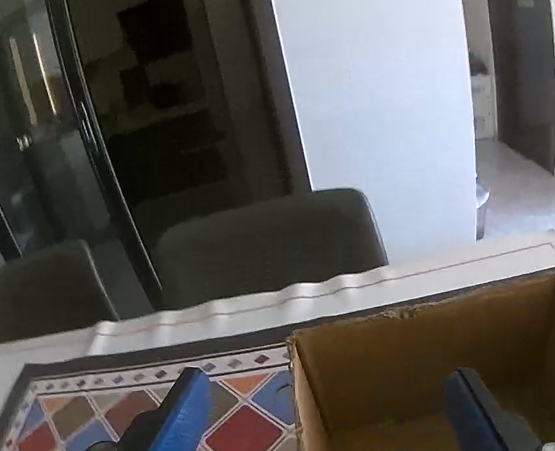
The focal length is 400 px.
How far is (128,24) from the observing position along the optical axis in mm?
1454

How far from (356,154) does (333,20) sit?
0.451m

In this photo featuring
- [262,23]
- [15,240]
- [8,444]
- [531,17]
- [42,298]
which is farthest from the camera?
[531,17]

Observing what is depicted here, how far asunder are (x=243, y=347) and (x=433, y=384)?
0.901 ft

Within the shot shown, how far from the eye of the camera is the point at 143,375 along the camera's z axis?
0.507m

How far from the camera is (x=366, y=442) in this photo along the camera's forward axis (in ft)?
1.061

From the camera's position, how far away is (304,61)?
1155 mm

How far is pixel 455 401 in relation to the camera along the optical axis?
0.308 ft

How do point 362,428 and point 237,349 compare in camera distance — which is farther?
point 237,349

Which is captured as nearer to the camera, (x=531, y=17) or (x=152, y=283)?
(x=152, y=283)

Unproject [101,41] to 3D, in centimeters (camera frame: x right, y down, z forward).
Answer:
(-77.9, -81.1, 148.0)

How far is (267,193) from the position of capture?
5.150ft

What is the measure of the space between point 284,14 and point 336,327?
1.085 m

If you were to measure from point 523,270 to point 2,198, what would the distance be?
1924 millimetres

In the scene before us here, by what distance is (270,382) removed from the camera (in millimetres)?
443

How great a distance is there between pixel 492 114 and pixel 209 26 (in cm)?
274.9

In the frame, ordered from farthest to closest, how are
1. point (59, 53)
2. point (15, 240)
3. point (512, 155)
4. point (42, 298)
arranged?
point (512, 155) > point (15, 240) > point (59, 53) > point (42, 298)

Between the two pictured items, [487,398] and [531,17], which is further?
[531,17]

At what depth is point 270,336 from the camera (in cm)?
51.9

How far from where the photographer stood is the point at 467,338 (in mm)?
284

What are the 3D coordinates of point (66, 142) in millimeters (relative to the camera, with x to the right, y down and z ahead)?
(-842, -345, 1400)

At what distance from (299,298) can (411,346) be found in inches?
11.87

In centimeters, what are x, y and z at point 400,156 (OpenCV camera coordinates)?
(41.2, -24.0, 129.2)
